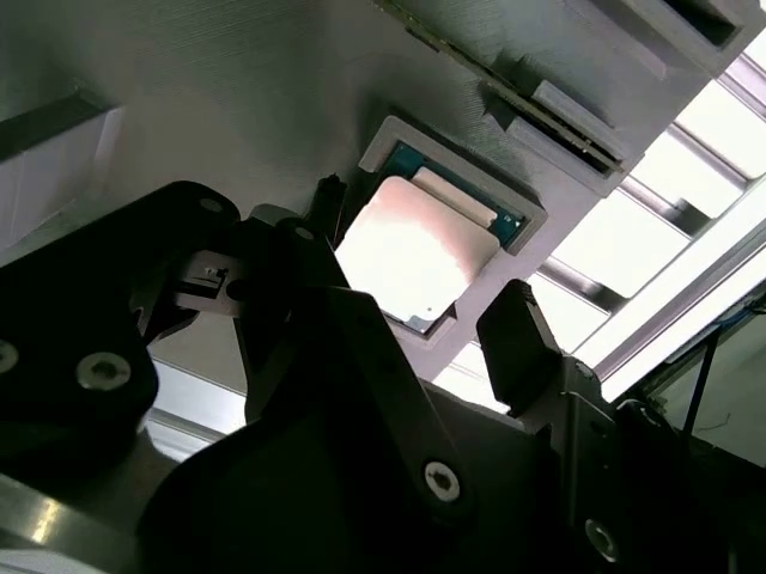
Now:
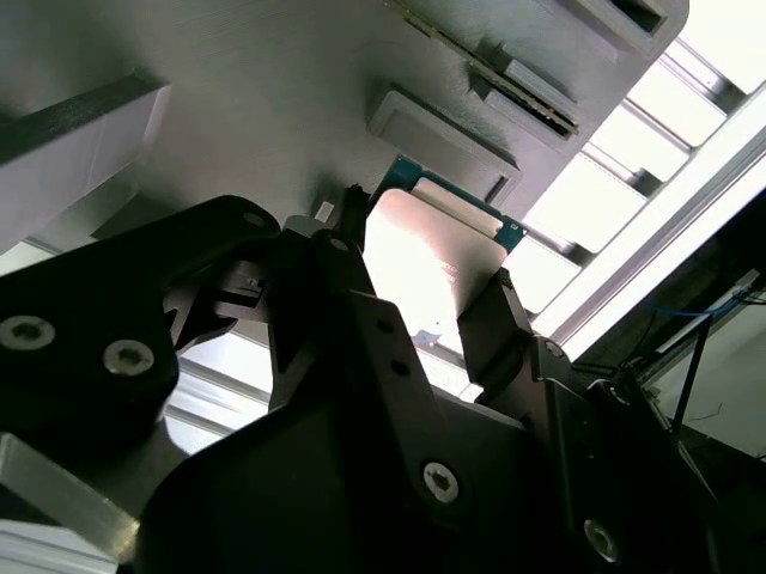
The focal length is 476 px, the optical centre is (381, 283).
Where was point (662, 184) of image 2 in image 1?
[710, 221]
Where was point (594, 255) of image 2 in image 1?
[626, 300]
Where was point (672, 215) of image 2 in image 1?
[719, 256]
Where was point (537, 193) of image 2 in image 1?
[563, 232]
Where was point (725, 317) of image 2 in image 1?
[734, 327]
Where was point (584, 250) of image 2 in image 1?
[614, 293]
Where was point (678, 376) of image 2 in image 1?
[686, 385]
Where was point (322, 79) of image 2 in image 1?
[305, 100]
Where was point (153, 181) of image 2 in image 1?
hidden
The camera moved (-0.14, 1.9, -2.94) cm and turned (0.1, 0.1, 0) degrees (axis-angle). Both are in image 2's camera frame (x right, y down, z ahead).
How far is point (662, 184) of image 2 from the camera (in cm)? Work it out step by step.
Match in image 1: (710, 221)
Lens distortion: small
Without the rotation = (710, 221) rotated by (-0.1, -0.1, 0) degrees = (709, 222)
Parallax in x = 709 - 662 = 47 px
Pixels from centre = 709 - 381 = 328 px
Depth = (focal length · move right - pixels from centre · move ahead) / parallax = (476 · (-0.14) - 328 · (-2.94)) / 47 = (-66.64 - (-964.32)) / 47 = 897.68 / 47 = 19.1 cm
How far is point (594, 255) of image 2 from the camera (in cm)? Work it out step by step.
Match in image 1: (626, 300)
Lens distortion: small
Without the rotation = (626, 300) rotated by (-0.1, -0.1, 0) degrees = (625, 301)
Parallax in y = 301 - 255 = 46 px
Pixels from centre = 301 - 283 = 18 px
Depth = (focal length · move down - pixels from centre · move ahead) / parallax = (476 · 1.9 - 18 · (-2.94)) / 46 = (904.4 - (-52.92)) / 46 = 957.32 / 46 = 20.8 cm
